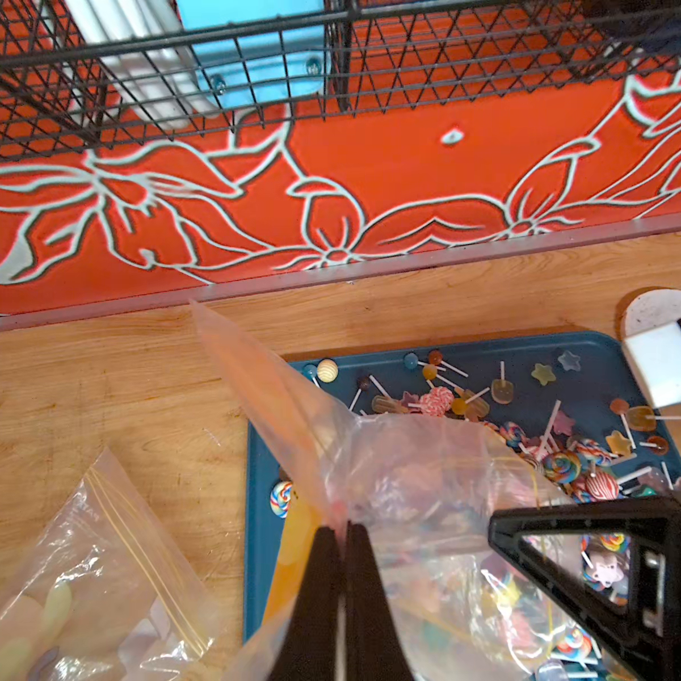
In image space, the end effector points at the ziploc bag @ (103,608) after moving down.
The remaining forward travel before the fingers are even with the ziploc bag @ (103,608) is 5 inches.
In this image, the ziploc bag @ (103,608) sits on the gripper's left.
